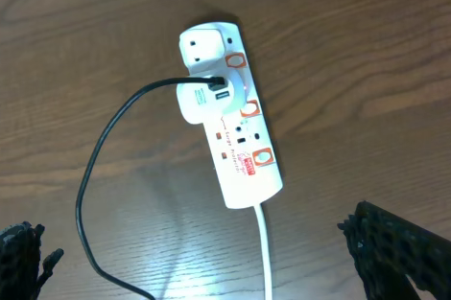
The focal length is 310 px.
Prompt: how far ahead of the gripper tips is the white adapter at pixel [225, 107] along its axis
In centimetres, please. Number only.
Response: 21.7

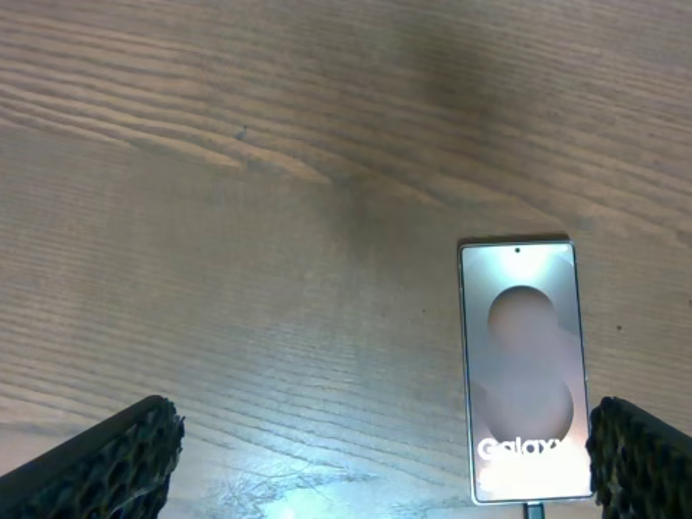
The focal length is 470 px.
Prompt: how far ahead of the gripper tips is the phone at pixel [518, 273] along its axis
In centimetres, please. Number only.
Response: 19.8

